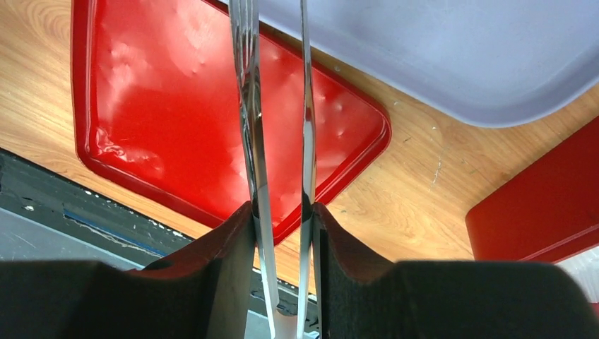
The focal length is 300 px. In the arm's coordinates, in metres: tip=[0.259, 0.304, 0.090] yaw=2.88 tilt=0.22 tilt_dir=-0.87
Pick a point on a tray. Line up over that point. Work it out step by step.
Tray: at (157, 113)
Where the gripper would land: (306, 129)
Offset right in the image ≈ -0.105 m
Offset up in the image ≈ 0.002 m
Image right, in the arm's axes = (cos(yaw), sin(yaw)) = (cos(2.88), sin(2.88)) = (-0.966, 0.259)
Image up, in the arm's axes = (-sin(yaw), cos(yaw)) = (-0.259, -0.966)
Move = offset right × image right + offset up × image up = -0.105 × (-0.966, 0.259) + 0.002 × (-0.259, -0.966) = (0.101, -0.029) m
Target = tip + move = (0.259, 0.304) + (0.101, -0.029) = (0.360, 0.275) m
Length of the move = √(0.101² + (-0.029)²) = 0.105 m
Lined up already (within 0.02 m)? 0.105 ≥ 0.02, so no
